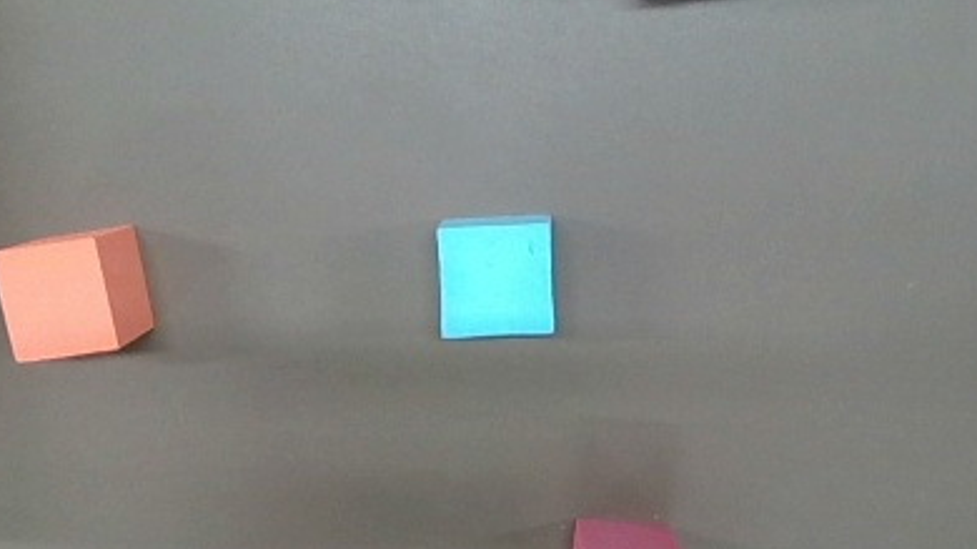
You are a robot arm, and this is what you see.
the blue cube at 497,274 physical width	58 millimeters
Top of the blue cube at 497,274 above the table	59 millimeters
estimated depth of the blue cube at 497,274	512 millimeters
